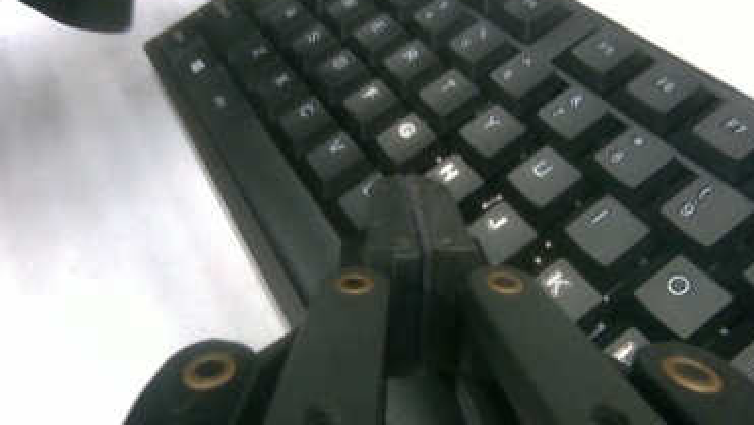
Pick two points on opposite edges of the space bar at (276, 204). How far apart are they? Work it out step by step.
True size ≈ 1.7 cm
Edges: (256, 217), (305, 188)
Size in the image = √((305 − 256)² + (217 − 188)²) = 57 px
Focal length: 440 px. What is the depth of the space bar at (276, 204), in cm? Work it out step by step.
Depth = focal length × true size / size in the image = 440 × 1.7 / 57 = 13.1 cm
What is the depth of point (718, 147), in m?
0.10
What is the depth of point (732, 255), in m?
0.09
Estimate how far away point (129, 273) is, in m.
0.15
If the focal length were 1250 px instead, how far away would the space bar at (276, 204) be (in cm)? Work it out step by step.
Depth = focal length × true size / size in the image = 1250 × 1.7 / 57 = 37.3 cm
